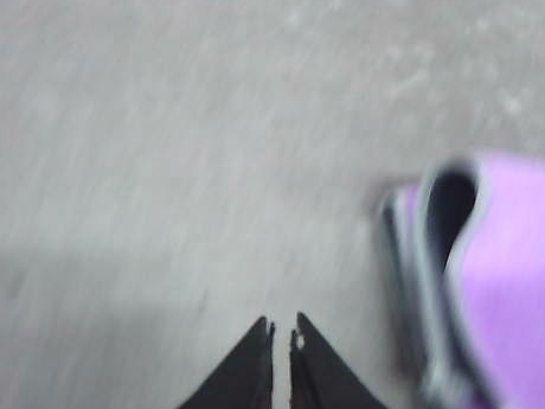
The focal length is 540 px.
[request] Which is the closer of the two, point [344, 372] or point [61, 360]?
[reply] point [344, 372]
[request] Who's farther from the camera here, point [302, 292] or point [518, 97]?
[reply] point [518, 97]
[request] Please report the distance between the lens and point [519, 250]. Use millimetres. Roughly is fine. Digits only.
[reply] 242
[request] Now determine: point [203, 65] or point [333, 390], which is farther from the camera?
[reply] point [203, 65]
